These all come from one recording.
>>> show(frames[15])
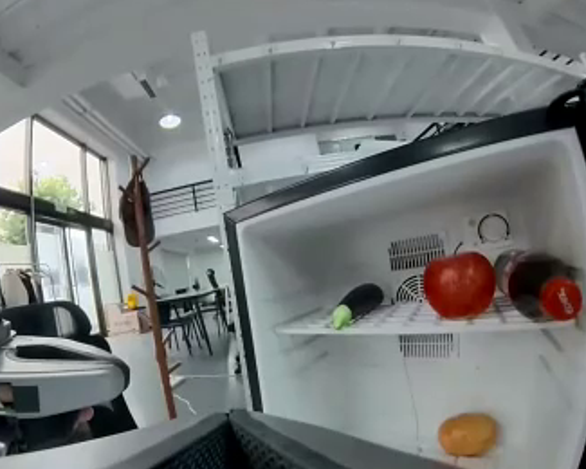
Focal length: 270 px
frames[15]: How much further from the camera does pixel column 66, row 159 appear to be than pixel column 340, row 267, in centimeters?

359.9 cm, approximately.

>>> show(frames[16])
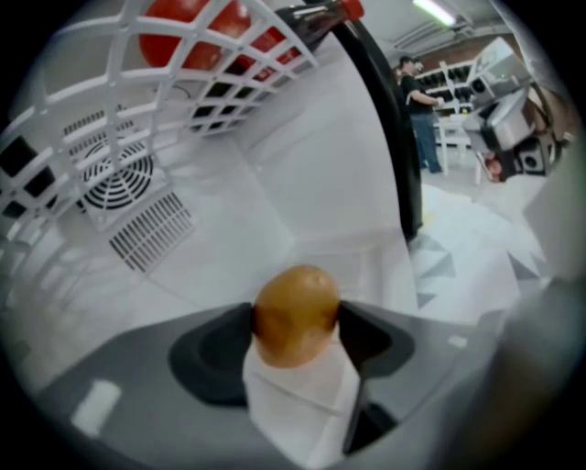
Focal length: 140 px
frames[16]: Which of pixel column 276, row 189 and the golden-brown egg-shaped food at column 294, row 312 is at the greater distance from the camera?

That would be pixel column 276, row 189.

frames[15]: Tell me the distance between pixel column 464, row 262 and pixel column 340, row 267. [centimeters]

My estimate is 24.5 cm.

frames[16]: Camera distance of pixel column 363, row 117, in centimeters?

Depth: 12.2 cm.

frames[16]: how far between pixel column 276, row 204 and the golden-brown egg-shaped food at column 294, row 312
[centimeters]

roughly 20.5 cm

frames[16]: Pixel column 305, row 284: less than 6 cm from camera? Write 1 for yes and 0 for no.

0

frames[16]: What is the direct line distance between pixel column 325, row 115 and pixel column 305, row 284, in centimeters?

18.6 cm or so.

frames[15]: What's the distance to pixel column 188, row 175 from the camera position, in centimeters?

About 616.0 cm.

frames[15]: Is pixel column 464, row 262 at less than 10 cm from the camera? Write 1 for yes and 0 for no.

0

